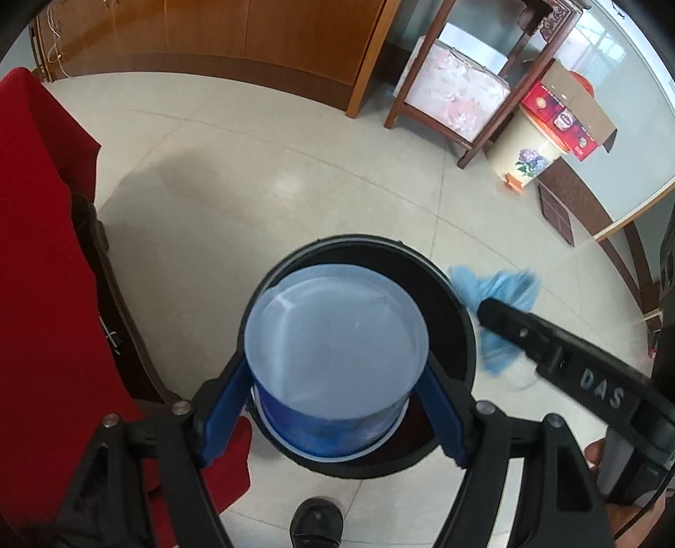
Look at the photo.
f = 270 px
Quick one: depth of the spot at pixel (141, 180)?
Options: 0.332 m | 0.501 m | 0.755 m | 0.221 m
0.501 m
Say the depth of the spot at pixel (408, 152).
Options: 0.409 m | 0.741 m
0.741 m
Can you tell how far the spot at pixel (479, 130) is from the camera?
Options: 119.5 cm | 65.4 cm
65.4 cm
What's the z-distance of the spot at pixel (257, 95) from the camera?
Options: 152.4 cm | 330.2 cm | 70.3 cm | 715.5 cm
70.3 cm
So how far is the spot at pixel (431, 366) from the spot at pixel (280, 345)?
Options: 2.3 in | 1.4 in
2.3 in
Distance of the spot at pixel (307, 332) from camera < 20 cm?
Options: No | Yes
Yes
